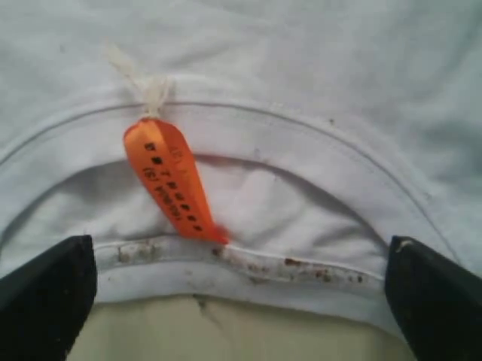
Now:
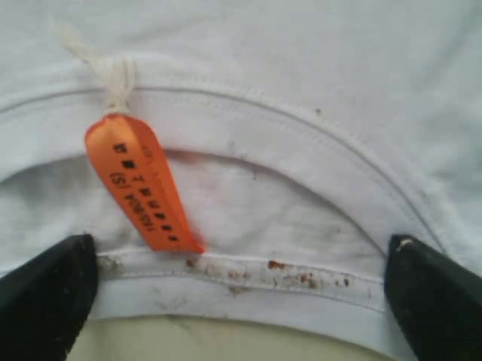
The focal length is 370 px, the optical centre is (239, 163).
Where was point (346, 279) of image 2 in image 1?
[359, 276]
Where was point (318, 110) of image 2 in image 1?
[331, 120]
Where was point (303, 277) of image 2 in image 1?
[319, 273]
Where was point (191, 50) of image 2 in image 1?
[222, 70]
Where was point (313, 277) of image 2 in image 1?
[328, 273]
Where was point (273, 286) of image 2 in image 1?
[290, 280]
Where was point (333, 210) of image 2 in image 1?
[346, 210]
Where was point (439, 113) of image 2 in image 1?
[442, 124]
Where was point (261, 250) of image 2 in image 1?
[279, 247]
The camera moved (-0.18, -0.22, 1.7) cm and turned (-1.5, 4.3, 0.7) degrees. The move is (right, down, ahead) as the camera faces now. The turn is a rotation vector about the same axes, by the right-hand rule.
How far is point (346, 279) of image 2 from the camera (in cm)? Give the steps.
Match in image 1: (359, 276)
Lens distortion: small
Without the rotation = (359, 276) rotated by (1.5, -4.3, -0.7) degrees = (329, 262)
Disparity in x = 329 - 346 = -17 px
Pixels from centre = 329 - 239 = 90 px
Depth = (focal length × move right - pixels from centre × move ahead) / disparity = (370 × (-0.18) - 90 × 1.7) / (-17) = (-66.6 - 153) / (-17) = -219.6 / (-17) = 12.9 cm
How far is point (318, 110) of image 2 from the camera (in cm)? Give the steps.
Match in image 1: (331, 120)
Lens distortion: small
Without the rotation = (331, 120) rotated by (1.5, -4.3, -0.7) degrees = (302, 110)
Disparity in x = 302 - 318 = -16 px
Pixels from centre = 302 - 239 = 63 px
Depth = (focal length × move right - pixels from centre × move ahead) / disparity = (370 × (-0.18) - 63 × 1.7) / (-16) = (-66.6 - 107.1) / (-16) = -173.7 / (-16) = 10.9 cm
